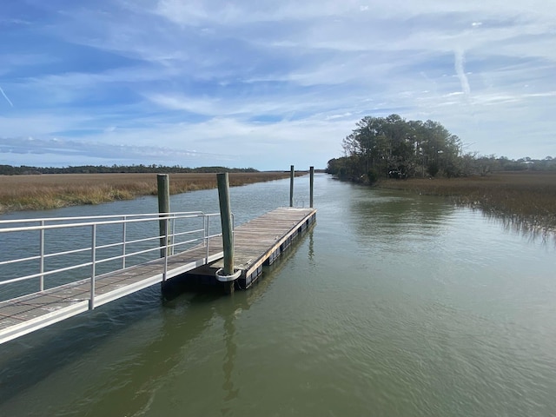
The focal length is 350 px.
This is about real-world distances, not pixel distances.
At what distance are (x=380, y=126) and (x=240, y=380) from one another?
194 feet

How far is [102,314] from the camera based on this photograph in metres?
6.28

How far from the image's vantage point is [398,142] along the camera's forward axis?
178 feet

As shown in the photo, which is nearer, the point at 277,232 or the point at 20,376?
the point at 20,376

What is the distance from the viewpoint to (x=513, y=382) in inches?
181

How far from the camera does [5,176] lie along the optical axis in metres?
64.2

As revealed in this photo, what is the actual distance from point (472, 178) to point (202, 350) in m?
50.2

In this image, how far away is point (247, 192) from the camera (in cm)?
3928

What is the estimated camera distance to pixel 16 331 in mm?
3725

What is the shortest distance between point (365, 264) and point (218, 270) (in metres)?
4.44

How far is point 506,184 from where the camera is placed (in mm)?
31016

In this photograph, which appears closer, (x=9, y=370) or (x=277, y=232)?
(x=9, y=370)

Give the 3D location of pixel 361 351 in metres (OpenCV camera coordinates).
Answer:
(1.25, 2.13, 5.27)

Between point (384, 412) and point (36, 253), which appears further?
point (36, 253)

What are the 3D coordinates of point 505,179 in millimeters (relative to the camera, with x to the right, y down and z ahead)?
(26711, -3422, 41625)

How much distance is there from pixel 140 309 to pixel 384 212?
1738cm

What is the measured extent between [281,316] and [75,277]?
4.82 meters

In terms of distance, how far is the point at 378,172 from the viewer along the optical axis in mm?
50312

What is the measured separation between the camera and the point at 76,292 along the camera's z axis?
4.91m

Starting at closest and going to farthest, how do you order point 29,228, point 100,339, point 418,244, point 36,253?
point 29,228 < point 100,339 < point 36,253 < point 418,244

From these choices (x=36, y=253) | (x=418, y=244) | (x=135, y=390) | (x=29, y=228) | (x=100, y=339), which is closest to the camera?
(x=29, y=228)

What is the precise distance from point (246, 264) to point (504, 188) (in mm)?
26274

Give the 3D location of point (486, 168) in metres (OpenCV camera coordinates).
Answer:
(32.51, -6.29, 55.09)
